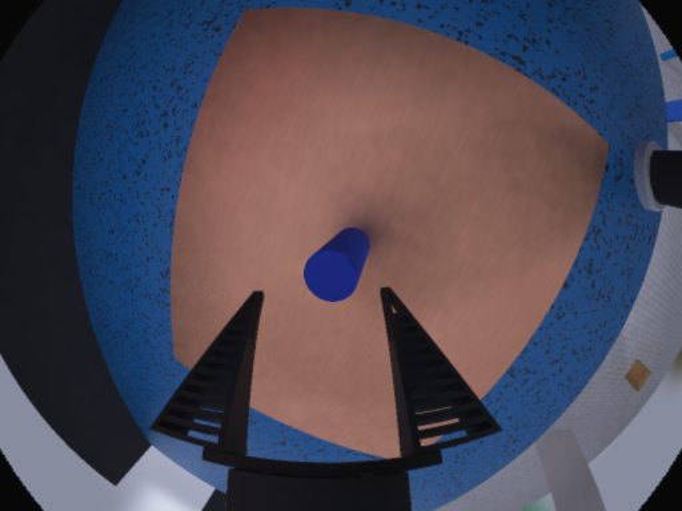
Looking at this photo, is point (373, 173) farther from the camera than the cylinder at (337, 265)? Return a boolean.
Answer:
True
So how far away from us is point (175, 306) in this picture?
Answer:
Approx. 29.4 centimeters.
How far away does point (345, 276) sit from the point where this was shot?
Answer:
Approx. 13.7 centimeters.
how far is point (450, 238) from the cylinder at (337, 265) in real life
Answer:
Approx. 11.8 centimeters.
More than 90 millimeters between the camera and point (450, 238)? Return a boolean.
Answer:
True
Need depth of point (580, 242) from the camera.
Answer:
Approx. 16.7 centimeters.
